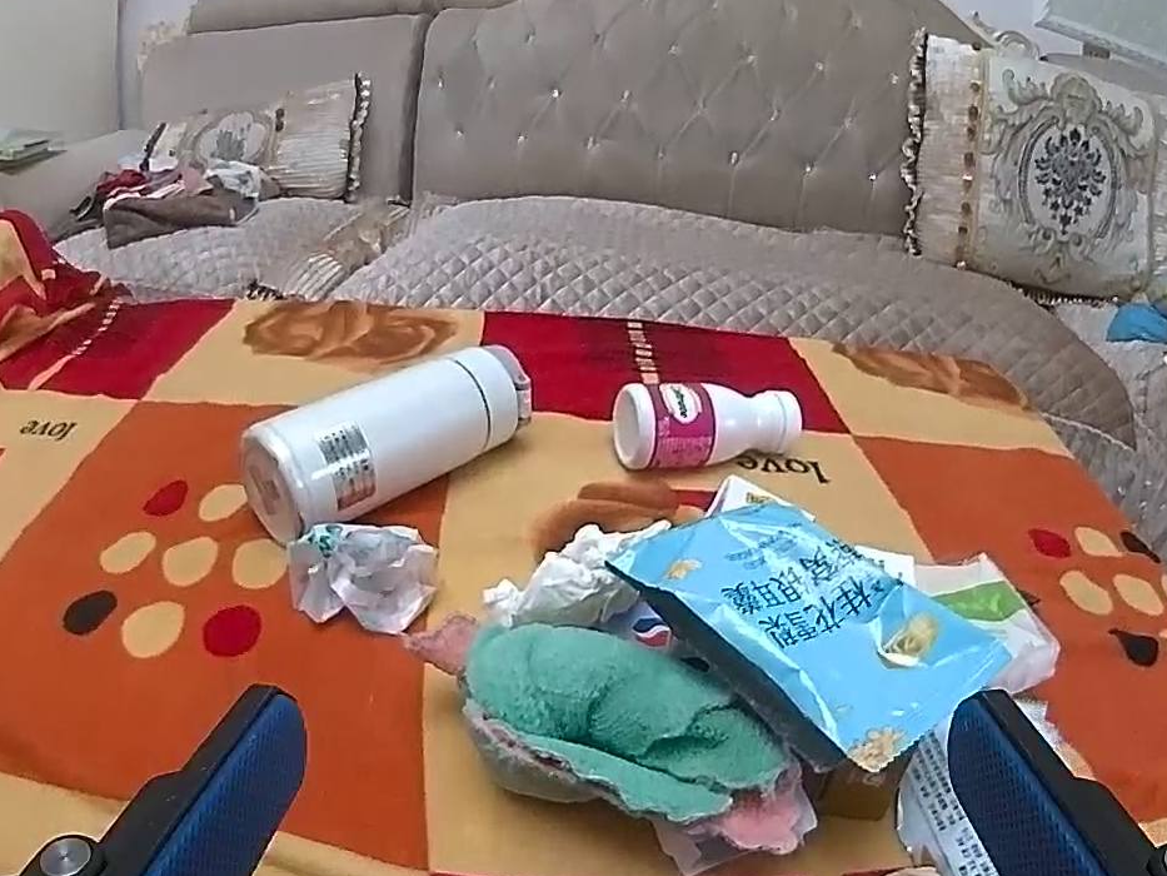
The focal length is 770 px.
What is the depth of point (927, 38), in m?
1.35
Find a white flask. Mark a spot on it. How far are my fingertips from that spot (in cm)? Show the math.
Where the fingertips would meet: at (625, 689), depth ≈ 13.1 cm
White flask: at (335, 457), depth ≈ 34.9 cm
Forward = object depth - fingertip depth = 34.9 - 13.1 = 21.8 cm
Right of the fingertips ≈ -13.8 cm
Down from the fingertips ≈ -4.9 cm
Total distance = sqrt(forward^2 + right^2 + down^2) = sqrt(21.8^2 + (-13.8)^2 + (-4.9)^2) = 26.3 cm
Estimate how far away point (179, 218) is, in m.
1.20
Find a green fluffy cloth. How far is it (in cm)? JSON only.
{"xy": [662, 740], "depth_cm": 23.6}
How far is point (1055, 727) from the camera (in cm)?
28.5
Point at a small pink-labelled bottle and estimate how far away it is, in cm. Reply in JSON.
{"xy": [662, 423], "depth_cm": 42.7}
